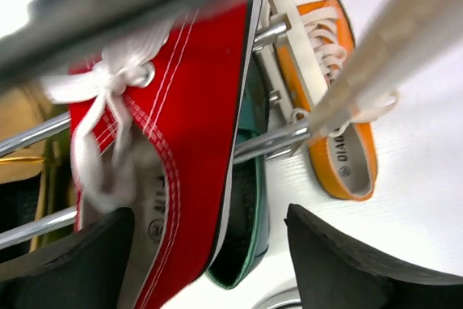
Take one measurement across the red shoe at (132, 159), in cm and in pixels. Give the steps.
True size ~ 6.5 cm
Edge pixels: (72, 150), (230, 174)
Size in the image = sqrt((230 - 72)**2 + (174 - 150)**2) = 160 px
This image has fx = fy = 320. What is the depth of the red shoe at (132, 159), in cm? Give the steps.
Depth = focal length * true size / size in the image = 320 * 6.5 / 160 = 13.0 cm
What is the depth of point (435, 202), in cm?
34.0
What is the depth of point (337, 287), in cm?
8.6
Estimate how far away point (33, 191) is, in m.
0.351
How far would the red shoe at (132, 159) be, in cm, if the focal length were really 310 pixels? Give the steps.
Depth = focal length * true size / size in the image = 310 * 6.5 / 160 = 12.6 cm
